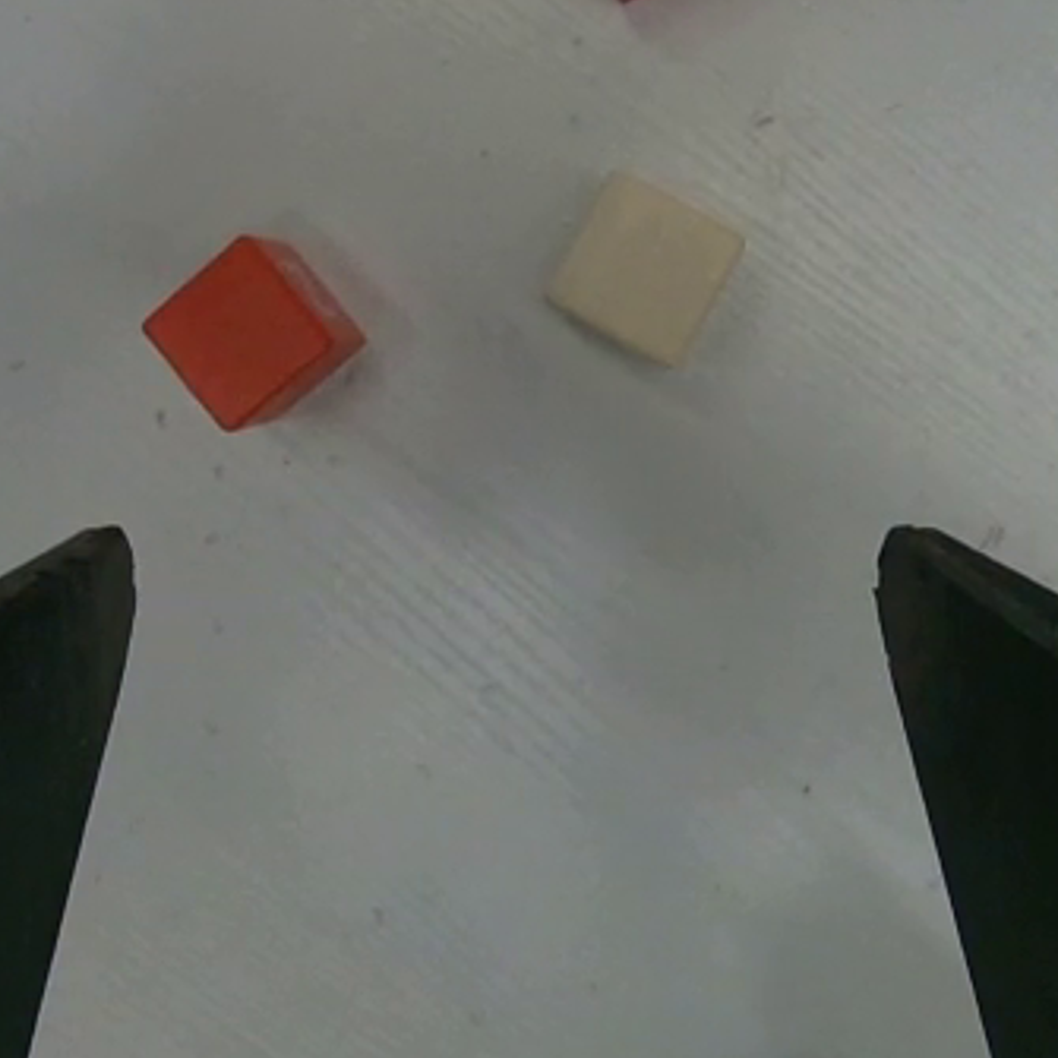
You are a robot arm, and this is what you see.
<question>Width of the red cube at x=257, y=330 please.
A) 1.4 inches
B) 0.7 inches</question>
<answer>A)</answer>
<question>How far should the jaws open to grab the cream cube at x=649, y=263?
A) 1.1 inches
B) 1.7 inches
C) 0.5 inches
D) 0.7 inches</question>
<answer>A)</answer>
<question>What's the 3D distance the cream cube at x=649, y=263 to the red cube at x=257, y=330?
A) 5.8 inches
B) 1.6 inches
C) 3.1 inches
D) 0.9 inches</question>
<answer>C)</answer>
